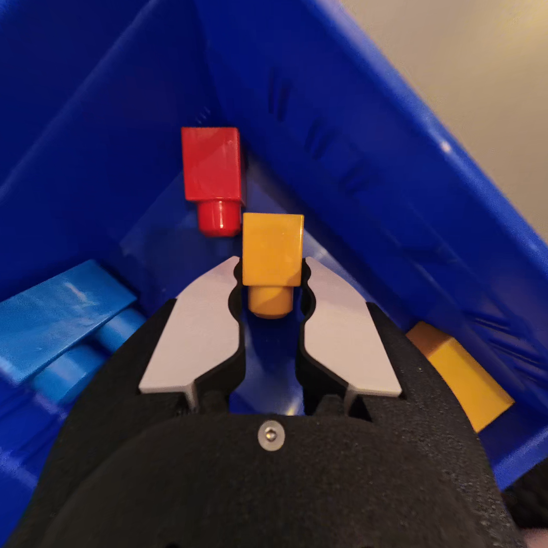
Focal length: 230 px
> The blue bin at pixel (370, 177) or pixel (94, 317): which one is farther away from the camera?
pixel (94, 317)
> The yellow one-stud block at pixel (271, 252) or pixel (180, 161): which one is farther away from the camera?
pixel (180, 161)
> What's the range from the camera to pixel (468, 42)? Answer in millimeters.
149 mm
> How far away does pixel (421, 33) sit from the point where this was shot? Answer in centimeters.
14.8 cm
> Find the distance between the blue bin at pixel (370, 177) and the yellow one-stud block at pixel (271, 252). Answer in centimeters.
5.8 cm
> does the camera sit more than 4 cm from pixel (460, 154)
yes
